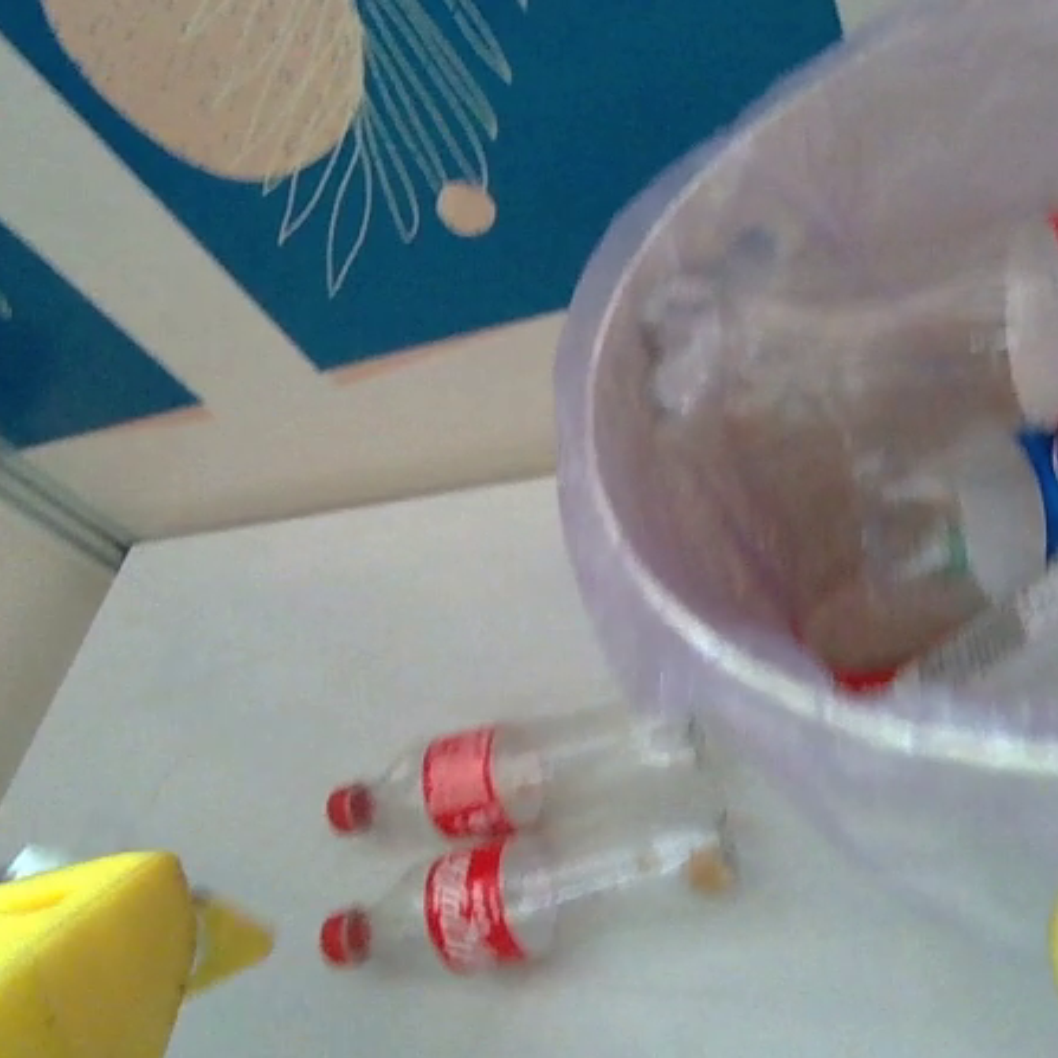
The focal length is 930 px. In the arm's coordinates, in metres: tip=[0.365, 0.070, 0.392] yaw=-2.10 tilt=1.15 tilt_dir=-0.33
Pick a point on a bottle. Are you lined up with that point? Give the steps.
Bottle: pixel (479, 782)
Going straight down, the gripper lands: below the picture
Offset right in the picture ≈ -0.227 m
Offset up in the picture ≈ 0.182 m
Picture right, in the arm's axes = (cos(yaw), sin(yaw)) = (cos(-2.10), sin(-2.10)) = (-0.505, -0.863)
Picture up, in the arm's axes = (-sin(yaw), cos(yaw)) = (0.863, -0.505)
Move = offset right * picture right + offset up * picture up = -0.227 * (-0.505, -0.863) + 0.182 * (0.863, -0.505) = (0.272, 0.104) m
New position = tip + move = (0.365, 0.070) + (0.272, 0.104) = (0.637, 0.174) m
Distance to move = sqrt(0.272^2 + 0.104^2) = 0.291 m
Lined up (within 0.02 m)? 0.291 >= 0.02, so no
